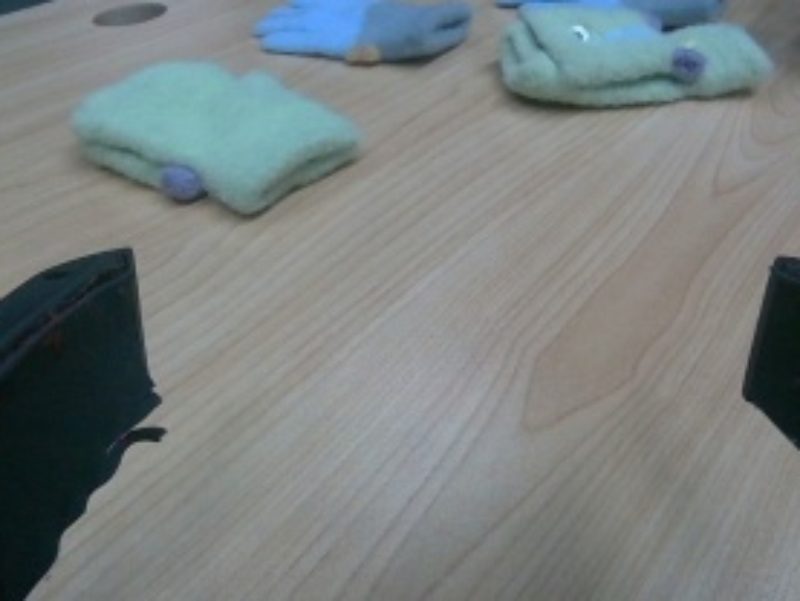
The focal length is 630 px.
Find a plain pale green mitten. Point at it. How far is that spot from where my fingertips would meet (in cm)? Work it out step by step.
Where the fingertips would meet: at (440, 296), depth: about 11.4 cm
Plain pale green mitten: at (197, 131), depth: about 24.4 cm
Ahead = object depth - fingertip depth = 24.4 - 11.4 = 13.0 cm
Right of the fingertips: about -8.3 cm
Down from the fingertips: about -5.6 cm
Total distance = sqrt(ahead^2 + right^2 + down^2) = sqrt(13.0^2 + (-8.3)^2 + (-5.6)^2) = 16.4 cm
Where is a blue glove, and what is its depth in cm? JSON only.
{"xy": [350, 27], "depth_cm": 35.3}
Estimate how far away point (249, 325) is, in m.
0.18
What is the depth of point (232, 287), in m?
0.20
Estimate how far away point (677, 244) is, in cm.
20.3
